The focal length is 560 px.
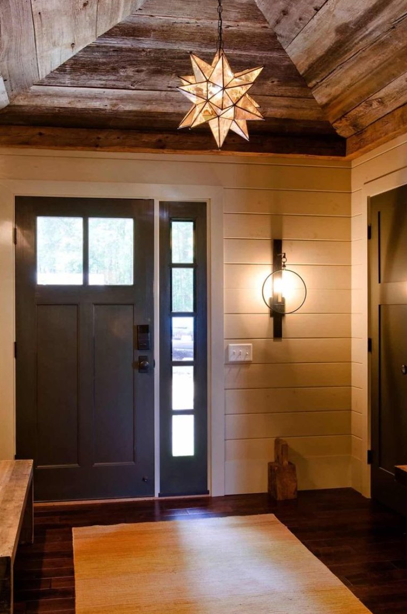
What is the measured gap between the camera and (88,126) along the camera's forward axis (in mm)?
3707

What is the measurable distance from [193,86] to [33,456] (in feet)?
8.57

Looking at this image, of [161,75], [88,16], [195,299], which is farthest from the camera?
[195,299]

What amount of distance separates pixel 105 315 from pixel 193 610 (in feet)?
6.43

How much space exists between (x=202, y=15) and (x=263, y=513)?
2.92 m

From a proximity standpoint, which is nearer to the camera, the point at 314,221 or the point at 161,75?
the point at 161,75

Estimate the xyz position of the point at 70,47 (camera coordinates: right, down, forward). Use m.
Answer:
(-0.72, -1.40, 3.02)

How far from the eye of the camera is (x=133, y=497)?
3.80 m

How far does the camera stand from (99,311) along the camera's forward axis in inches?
148

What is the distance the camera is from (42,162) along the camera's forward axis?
3.70 m

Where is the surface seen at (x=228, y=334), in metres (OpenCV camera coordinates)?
(0.18, 0.20, 3.91)

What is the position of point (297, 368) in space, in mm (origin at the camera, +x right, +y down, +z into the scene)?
(675, 441, 4006)

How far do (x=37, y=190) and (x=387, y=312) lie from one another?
2.43m

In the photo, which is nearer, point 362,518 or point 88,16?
point 88,16

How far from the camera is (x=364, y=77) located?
3.20 m

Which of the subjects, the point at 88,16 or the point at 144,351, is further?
the point at 144,351

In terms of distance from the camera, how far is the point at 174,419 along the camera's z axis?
152 inches

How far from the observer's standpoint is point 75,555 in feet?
9.52

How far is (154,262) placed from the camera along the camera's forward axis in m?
3.82

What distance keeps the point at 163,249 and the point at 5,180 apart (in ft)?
3.70

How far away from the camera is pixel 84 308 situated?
3.73 m

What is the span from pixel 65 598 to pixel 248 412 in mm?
1795

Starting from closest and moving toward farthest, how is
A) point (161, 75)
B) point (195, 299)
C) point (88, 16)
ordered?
point (88, 16), point (161, 75), point (195, 299)
